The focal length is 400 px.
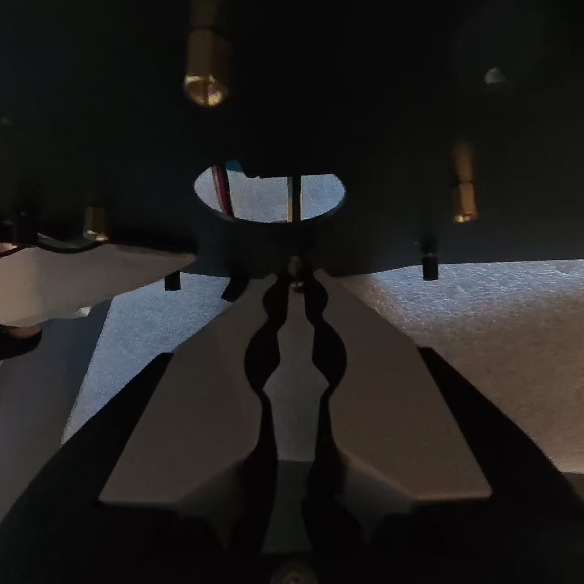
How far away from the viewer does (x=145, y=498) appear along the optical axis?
63 millimetres

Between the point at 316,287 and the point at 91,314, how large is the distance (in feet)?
0.43

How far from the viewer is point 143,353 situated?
17.8cm

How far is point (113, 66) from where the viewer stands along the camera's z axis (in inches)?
2.60

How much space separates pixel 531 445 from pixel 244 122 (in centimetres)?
8.1

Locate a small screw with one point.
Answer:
(295,277)

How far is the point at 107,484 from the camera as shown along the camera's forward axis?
0.215 feet

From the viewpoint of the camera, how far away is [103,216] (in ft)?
0.37

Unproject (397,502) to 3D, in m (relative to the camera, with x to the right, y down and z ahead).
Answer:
(0.017, 0.034, 0.062)

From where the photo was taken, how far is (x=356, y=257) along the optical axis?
0.15m

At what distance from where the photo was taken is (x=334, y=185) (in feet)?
0.53

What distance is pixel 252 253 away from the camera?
0.15 metres

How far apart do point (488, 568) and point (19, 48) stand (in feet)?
0.33

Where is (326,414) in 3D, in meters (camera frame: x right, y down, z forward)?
(0.007, 0.025, 0.078)
